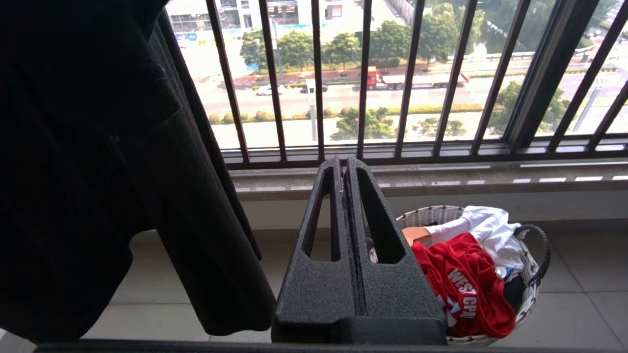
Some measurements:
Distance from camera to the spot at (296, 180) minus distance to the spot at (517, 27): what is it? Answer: 267 mm behind.
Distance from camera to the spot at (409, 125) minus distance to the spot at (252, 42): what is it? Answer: 179 mm behind.
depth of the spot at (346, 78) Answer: It's about 910 mm away.
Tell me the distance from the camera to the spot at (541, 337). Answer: Roughly 918 mm.
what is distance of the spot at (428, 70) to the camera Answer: The depth is 893 mm.
